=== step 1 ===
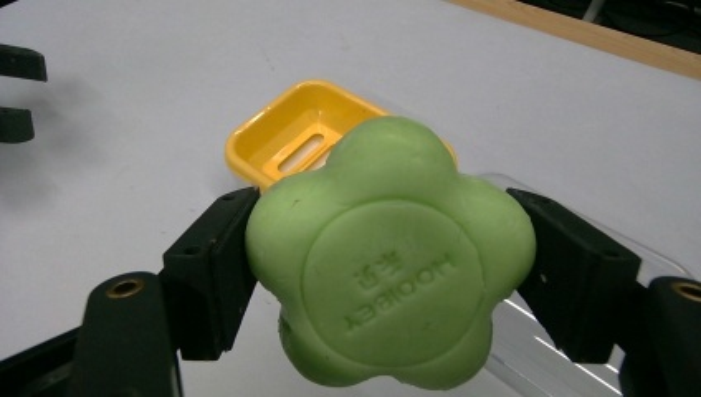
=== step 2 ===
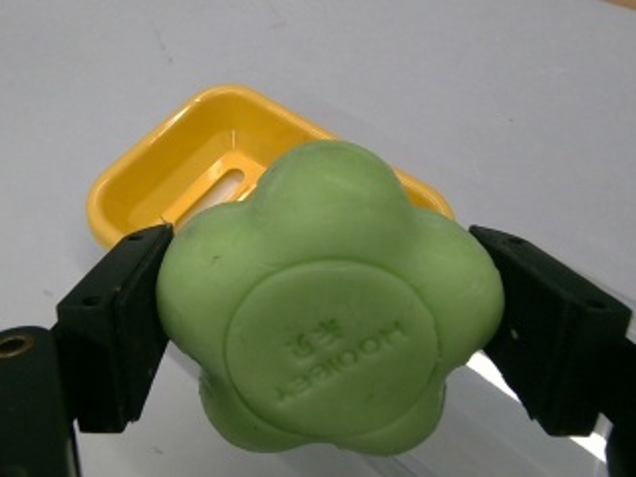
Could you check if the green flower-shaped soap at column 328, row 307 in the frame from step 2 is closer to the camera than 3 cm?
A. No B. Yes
A
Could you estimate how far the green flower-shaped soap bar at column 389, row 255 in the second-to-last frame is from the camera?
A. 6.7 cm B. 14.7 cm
A
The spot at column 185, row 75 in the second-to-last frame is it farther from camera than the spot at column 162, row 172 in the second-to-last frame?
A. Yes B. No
A
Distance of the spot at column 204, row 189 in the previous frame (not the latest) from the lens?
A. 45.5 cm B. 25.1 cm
B
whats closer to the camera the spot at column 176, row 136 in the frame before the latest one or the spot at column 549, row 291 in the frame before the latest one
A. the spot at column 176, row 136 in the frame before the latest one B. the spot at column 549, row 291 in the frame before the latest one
B
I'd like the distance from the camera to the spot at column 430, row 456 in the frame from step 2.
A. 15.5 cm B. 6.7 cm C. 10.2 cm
A
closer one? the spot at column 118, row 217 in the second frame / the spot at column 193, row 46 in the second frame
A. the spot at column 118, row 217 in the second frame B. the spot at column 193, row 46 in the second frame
A
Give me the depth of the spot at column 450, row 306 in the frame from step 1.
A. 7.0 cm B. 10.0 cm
A
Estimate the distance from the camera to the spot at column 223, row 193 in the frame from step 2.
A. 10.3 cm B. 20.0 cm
B
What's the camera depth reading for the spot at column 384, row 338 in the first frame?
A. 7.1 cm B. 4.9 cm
A
